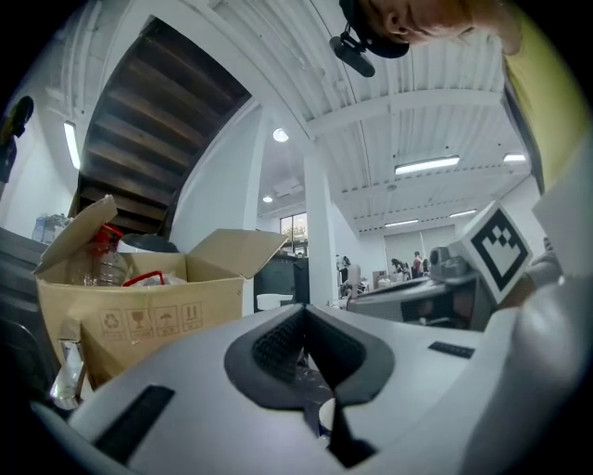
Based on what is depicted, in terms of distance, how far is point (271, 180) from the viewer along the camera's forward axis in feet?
17.938

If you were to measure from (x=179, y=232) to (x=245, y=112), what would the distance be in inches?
62.64

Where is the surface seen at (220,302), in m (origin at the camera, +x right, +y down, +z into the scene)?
(-0.204, 0.175, 0.323)

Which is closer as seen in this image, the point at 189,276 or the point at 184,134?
the point at 189,276

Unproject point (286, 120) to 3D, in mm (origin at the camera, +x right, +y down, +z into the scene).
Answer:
(-117, -1219, 1207)

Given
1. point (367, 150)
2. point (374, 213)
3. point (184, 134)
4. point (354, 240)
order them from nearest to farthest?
1. point (184, 134)
2. point (367, 150)
3. point (374, 213)
4. point (354, 240)

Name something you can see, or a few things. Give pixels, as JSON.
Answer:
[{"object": "cup", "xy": [324, 418]}]

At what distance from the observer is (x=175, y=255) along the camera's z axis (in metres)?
0.621

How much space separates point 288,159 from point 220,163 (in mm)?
3749

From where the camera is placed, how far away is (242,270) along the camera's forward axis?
448 mm

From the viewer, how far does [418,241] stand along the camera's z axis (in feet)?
14.042

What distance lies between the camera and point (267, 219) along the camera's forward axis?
25.899ft

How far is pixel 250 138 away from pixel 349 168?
1.931 metres

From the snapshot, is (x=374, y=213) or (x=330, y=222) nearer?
(x=330, y=222)

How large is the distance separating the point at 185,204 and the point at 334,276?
192.1 centimetres

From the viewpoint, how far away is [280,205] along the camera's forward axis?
737.9 centimetres

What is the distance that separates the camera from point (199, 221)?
1.077 metres

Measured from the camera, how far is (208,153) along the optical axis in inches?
57.06
